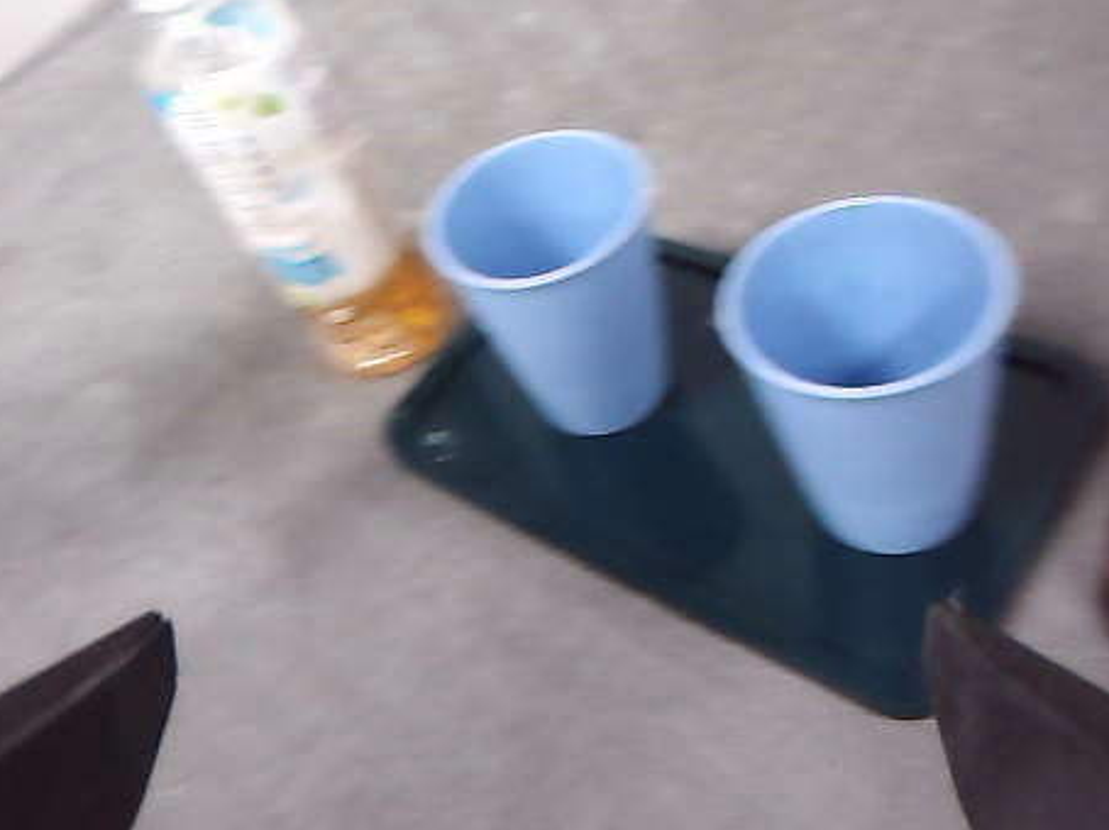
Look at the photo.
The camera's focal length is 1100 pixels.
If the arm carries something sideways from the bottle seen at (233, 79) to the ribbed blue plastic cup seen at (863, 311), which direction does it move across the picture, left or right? Right
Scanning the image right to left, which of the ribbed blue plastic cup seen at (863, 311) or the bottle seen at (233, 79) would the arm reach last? The bottle
